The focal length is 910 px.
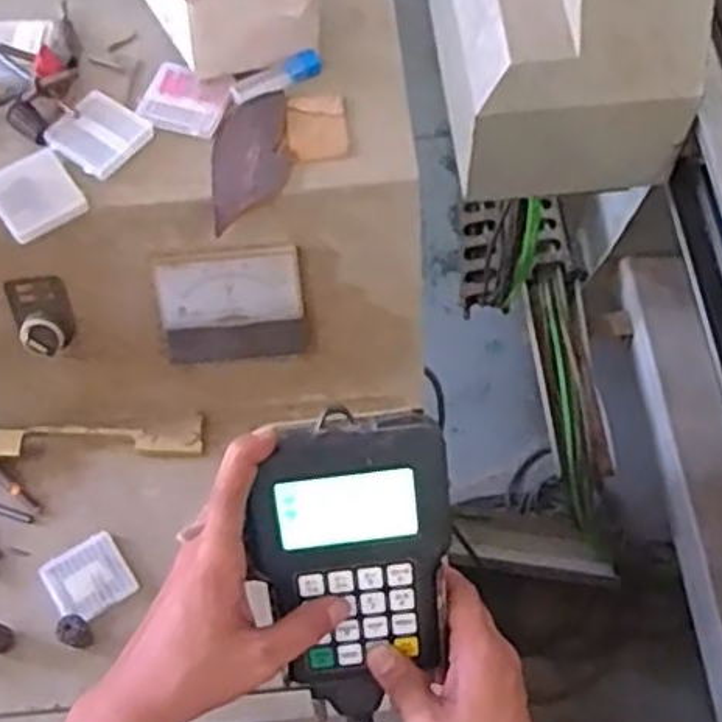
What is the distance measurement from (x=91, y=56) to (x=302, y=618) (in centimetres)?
44.3

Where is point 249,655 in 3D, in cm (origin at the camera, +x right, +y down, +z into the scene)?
(-5.6, 14.9, 44.4)

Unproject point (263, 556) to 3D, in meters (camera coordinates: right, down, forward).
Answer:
(-0.051, 0.103, 0.471)

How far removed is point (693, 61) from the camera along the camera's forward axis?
106.8 centimetres

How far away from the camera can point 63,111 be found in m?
0.65

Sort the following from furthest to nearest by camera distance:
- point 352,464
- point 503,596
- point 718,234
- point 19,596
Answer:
point 503,596, point 718,234, point 19,596, point 352,464

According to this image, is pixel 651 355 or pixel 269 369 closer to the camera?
pixel 269 369

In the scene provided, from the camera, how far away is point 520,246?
4.707 ft

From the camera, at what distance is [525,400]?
174.3 cm

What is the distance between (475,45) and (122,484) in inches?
27.18

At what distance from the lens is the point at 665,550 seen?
1.50 m

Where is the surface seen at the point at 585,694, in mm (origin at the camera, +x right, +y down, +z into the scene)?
(386, 572, 1504)

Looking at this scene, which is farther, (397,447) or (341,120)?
(341,120)

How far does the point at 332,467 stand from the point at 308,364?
0.22 m

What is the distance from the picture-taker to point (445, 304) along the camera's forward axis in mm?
1861

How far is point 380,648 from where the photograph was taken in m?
0.49

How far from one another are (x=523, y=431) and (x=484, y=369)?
161 millimetres

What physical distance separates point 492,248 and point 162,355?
0.94 metres

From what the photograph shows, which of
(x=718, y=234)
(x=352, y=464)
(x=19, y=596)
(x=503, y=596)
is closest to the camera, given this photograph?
(x=352, y=464)

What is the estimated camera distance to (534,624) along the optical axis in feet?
5.21

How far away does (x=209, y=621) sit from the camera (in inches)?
17.37

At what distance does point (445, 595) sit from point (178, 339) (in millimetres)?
283

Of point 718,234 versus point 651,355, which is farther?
point 651,355
